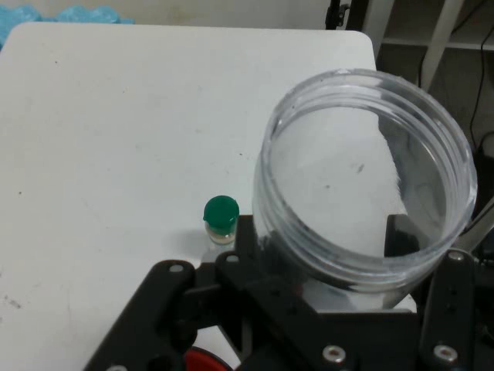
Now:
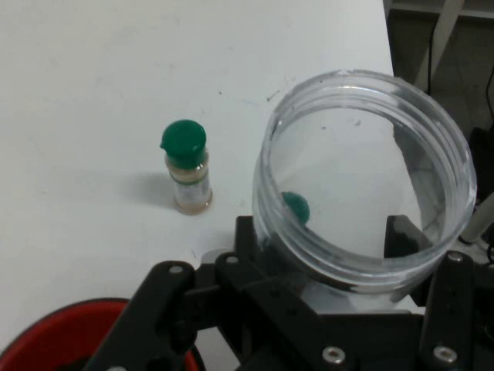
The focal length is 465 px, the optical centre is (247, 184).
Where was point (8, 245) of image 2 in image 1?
[76, 297]
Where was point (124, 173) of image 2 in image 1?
[166, 230]
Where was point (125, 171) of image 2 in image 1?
[166, 228]
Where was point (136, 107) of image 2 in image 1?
[170, 170]
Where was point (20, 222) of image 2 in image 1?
[84, 276]
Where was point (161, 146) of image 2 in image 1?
[204, 218]
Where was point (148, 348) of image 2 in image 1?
on the gripper
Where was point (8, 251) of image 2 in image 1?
[77, 302]
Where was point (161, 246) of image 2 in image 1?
hidden
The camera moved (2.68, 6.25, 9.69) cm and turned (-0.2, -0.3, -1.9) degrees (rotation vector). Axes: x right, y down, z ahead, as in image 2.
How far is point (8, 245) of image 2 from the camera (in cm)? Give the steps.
Match in image 1: (76, 297)
Lens distortion: small
Corrected for the turn = (76, 297) rotated by (0.2, 0.3, 1.9) degrees = (75, 289)
Disparity in x = 75 − 8 = 67 px
Pixels from centre = 75 − 247 = -172 px
Depth = (focal length × move right − pixels from centre × move ahead) ÷ disparity = (465 × 2.68 − (-172) × 9.69) ÷ 67 = (1246.2 − (-1666.68)) ÷ 67 = 2912.88 ÷ 67 = 43.5 cm
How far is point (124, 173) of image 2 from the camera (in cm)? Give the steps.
Match in image 1: (166, 230)
Lens distortion: small
Corrected for the turn = (166, 230) rotated by (0.2, 0.3, 1.9) degrees = (167, 226)
Disparity in y = 226 − 173 = 53 px
Pixels from centre = 226 − 184 = 42 px
Depth = (focal length × move down − pixels from centre × move ahead) ÷ disparity = (465 × 6.25 − 42 × 9.69) ÷ 53 = (2906.25 − 406.98) ÷ 53 = 2499.27 ÷ 53 = 47.2 cm
